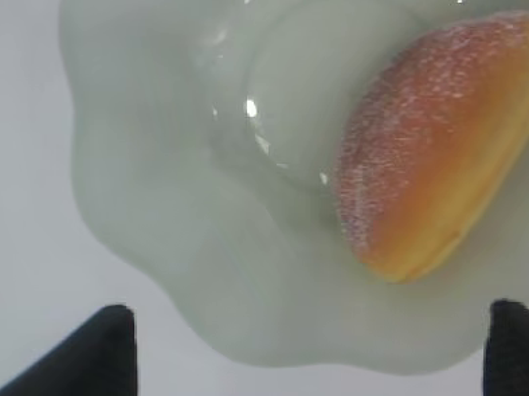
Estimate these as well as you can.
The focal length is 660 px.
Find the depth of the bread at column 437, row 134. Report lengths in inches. 9.1in.
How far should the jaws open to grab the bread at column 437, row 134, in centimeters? 5.9cm.
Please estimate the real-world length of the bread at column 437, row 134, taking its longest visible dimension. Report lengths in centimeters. 11.0cm.
